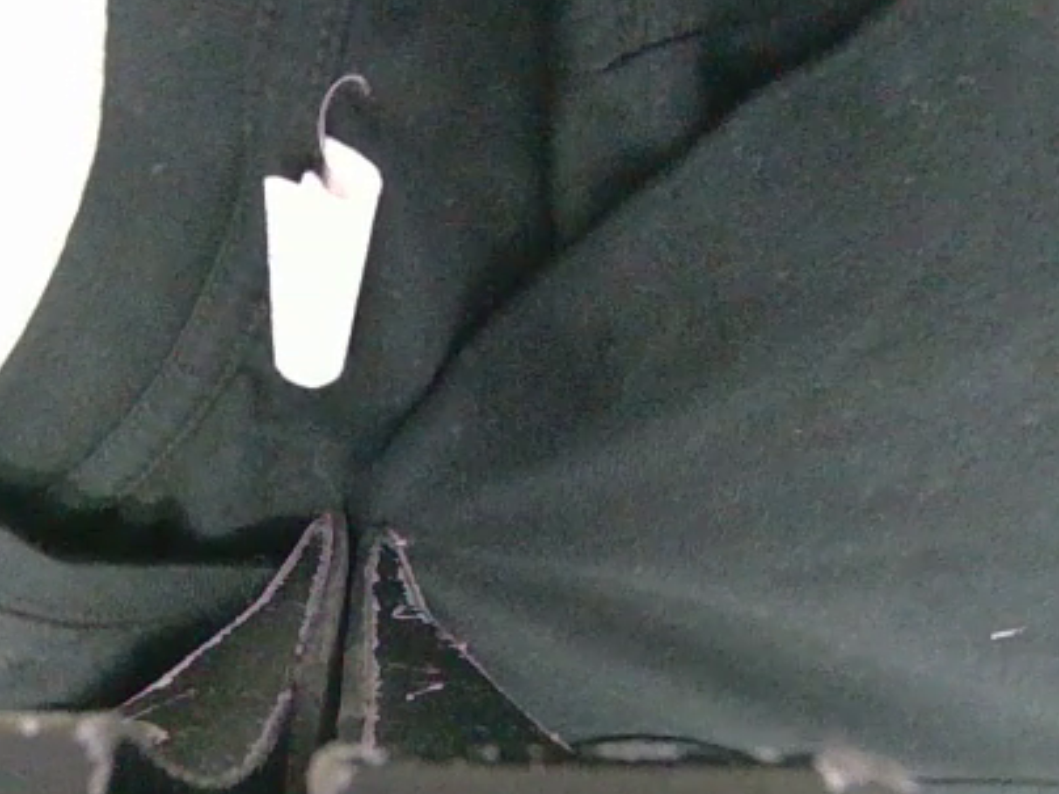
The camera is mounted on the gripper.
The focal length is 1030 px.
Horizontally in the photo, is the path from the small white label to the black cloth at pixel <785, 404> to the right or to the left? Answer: right
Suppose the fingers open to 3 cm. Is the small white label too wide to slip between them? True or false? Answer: false
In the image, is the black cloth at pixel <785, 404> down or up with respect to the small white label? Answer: down
